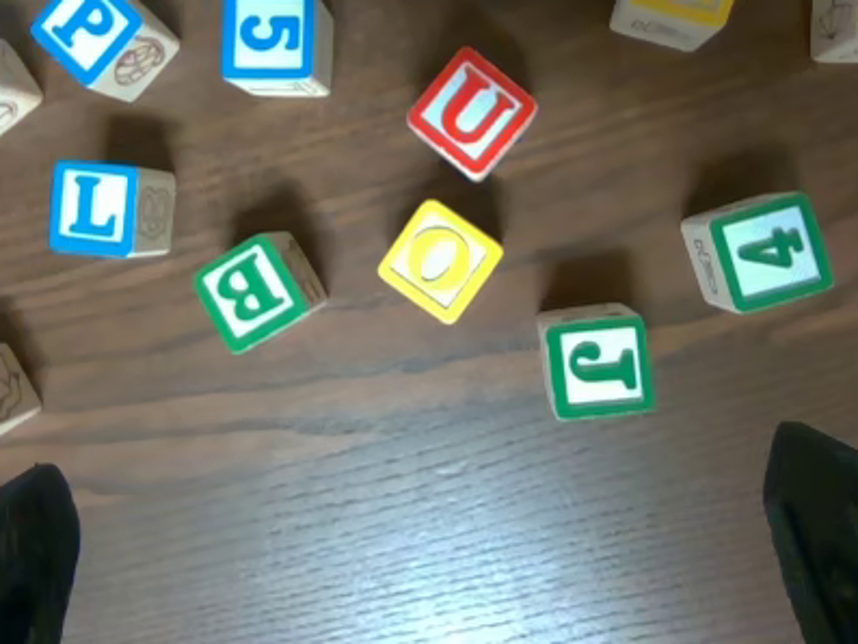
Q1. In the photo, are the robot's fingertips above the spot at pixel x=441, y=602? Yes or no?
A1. Yes

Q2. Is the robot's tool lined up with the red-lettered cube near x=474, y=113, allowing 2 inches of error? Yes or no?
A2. Yes

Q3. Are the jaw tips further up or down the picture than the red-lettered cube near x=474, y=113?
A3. Down

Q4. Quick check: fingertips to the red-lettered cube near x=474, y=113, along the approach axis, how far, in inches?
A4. 5.7 inches

